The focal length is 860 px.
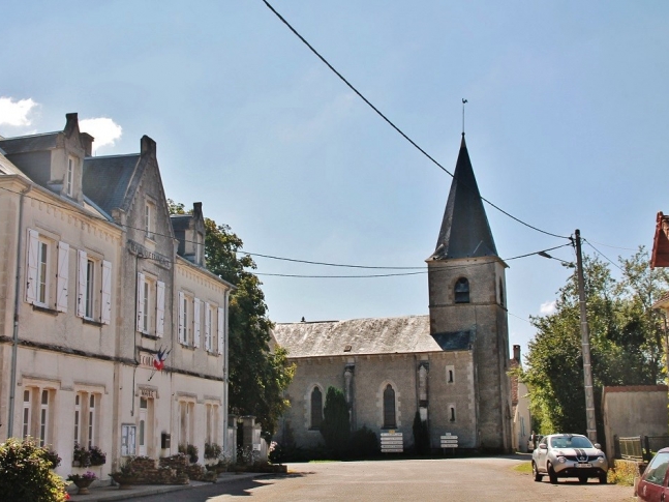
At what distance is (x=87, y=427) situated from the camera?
2189 cm

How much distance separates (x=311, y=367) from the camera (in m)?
60.1

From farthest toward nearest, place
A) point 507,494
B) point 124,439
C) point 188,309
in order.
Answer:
point 188,309 > point 124,439 > point 507,494

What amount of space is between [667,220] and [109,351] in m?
15.2

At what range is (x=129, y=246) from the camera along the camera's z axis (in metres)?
24.5

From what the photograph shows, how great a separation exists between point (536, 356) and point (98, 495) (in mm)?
27986

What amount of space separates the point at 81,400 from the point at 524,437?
57.7m

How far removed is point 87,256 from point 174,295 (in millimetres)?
5989

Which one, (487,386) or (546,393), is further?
(487,386)

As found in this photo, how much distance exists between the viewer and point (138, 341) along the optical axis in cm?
2481

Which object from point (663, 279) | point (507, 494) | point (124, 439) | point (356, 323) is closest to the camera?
point (507, 494)

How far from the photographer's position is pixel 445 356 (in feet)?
185

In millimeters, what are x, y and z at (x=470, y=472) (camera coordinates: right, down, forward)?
(4888, 7927, 31080)

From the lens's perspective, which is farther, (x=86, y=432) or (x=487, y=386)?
(x=487, y=386)

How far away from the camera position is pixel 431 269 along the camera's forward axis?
194 feet

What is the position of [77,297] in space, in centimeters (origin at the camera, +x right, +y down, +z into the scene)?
(-639, 116, 2135)

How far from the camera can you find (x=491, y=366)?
56.7 metres

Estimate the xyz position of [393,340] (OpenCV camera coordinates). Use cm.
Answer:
(404, 610, 5940)

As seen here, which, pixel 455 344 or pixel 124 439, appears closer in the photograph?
pixel 124 439

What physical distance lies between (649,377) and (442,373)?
14334mm

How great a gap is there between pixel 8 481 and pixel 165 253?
14.0m

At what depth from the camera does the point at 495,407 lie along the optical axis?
5567 centimetres

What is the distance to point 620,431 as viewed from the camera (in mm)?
28963
